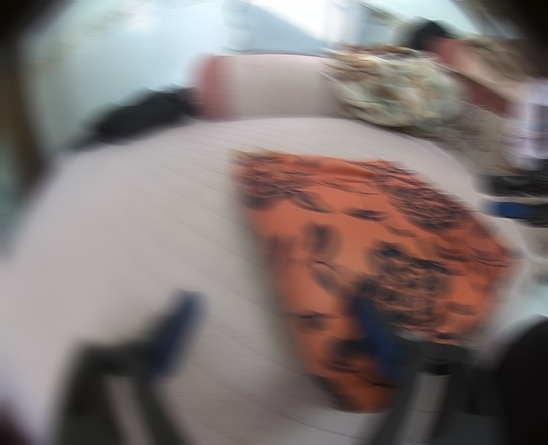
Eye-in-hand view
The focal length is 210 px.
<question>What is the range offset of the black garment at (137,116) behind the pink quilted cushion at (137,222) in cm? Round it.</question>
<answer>about 17 centimeters</answer>
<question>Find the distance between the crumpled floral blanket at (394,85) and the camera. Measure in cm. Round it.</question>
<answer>about 38 centimeters</answer>
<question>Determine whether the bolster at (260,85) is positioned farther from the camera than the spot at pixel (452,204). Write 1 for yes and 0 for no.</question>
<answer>1</answer>
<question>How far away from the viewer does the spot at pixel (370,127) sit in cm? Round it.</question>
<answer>about 46 centimeters</answer>
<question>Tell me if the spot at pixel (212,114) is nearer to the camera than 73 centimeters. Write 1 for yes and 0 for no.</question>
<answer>1</answer>
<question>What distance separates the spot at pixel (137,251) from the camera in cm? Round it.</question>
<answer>about 18 centimeters</answer>
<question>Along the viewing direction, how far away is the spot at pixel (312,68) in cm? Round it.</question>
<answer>about 41 centimeters</answer>
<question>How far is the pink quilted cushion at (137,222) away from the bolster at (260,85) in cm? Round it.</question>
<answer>about 43 centimeters</answer>
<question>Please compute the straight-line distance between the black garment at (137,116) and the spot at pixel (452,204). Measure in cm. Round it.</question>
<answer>about 62 centimeters</answer>
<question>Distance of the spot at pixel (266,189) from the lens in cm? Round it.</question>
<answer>about 18 centimeters</answer>
